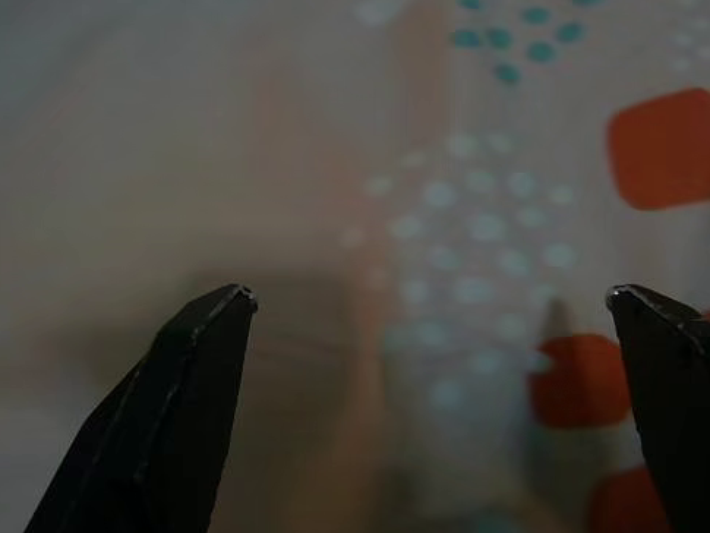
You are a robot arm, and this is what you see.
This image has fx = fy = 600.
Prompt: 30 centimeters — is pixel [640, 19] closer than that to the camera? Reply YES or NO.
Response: YES

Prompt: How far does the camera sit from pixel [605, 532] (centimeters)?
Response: 11.3

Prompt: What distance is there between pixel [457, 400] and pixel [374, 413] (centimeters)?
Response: 1.8

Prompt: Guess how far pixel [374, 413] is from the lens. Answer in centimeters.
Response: 12.6

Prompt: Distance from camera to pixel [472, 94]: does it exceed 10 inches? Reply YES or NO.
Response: NO

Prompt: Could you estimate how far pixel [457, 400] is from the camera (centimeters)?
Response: 12.5

